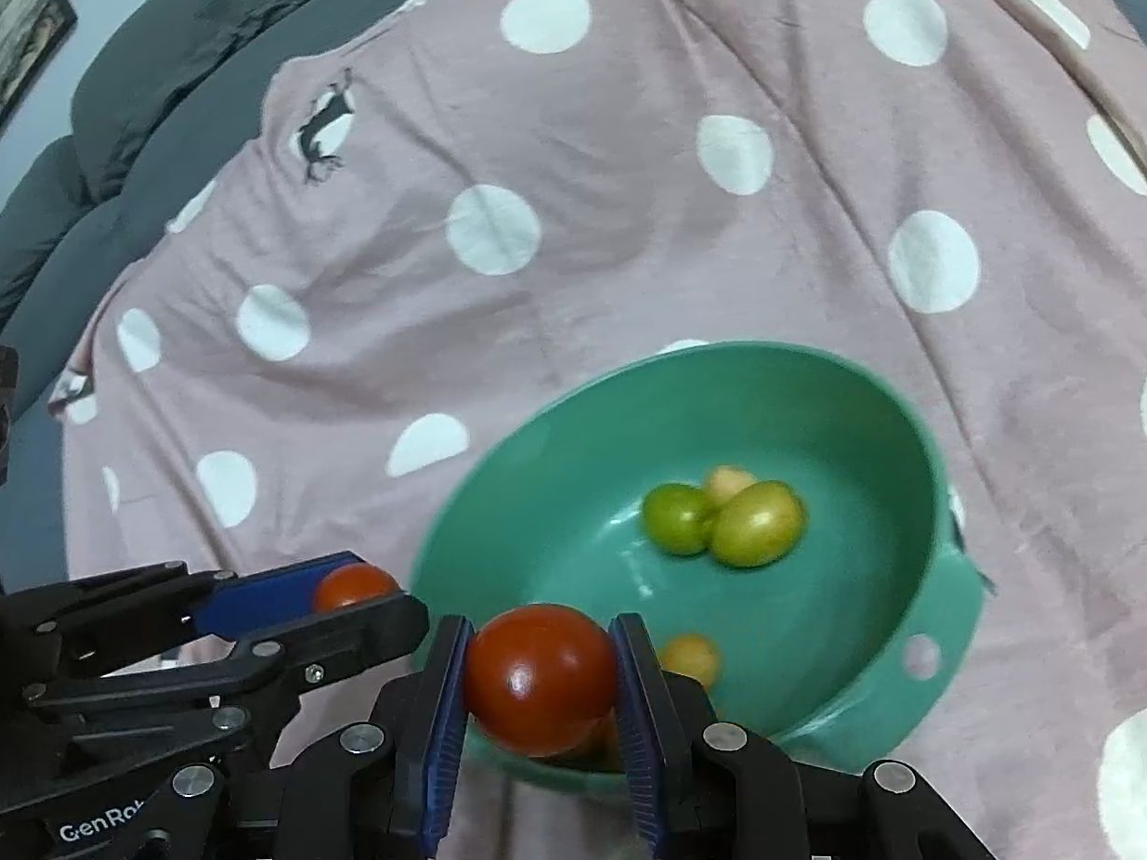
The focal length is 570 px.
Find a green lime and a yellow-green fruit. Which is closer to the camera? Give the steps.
Green lime: at (675, 510), depth ≈ 26.4 cm
Yellow-green fruit: at (763, 522), depth ≈ 23.4 cm
Compare the depths: 23.4 < 26.4
Closer: yellow-green fruit
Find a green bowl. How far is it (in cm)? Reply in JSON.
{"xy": [840, 640], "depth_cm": 20.2}
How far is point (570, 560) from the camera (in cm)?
29.5
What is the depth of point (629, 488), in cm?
30.1
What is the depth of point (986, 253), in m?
0.25
